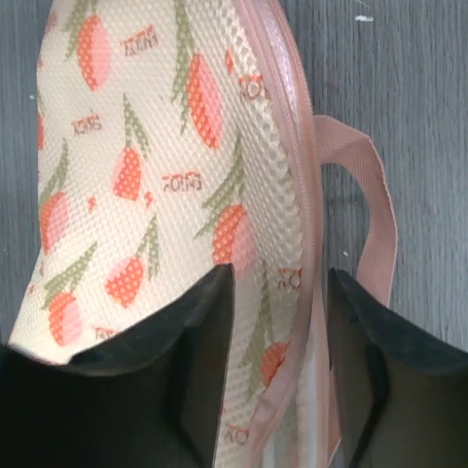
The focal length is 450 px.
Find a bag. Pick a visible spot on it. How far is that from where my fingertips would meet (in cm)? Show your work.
Where the fingertips would meet: at (279, 277), depth ≈ 14.9 cm
Bag: at (185, 144), depth ≈ 15.1 cm
Ahead = object depth - fingertip depth = 15.1 - 14.9 = 0.2 cm
Right of the fingertips ≈ -3.2 cm
Down from the fingertips ≈ -4.5 cm
Total distance = √(ahead² + right² + down²) = √(0.2² + (-3.2)² + (-4.5)²) = 5.5 cm
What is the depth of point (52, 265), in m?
0.187
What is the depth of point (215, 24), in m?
0.127
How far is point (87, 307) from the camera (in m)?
0.179
